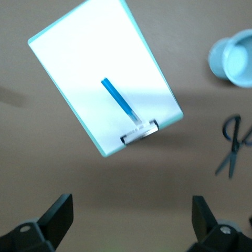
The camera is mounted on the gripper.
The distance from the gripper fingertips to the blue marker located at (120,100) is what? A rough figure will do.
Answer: About 0.31 m.
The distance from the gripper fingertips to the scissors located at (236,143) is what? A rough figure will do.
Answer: About 0.40 m.
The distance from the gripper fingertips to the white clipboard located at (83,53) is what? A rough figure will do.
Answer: About 0.37 m.
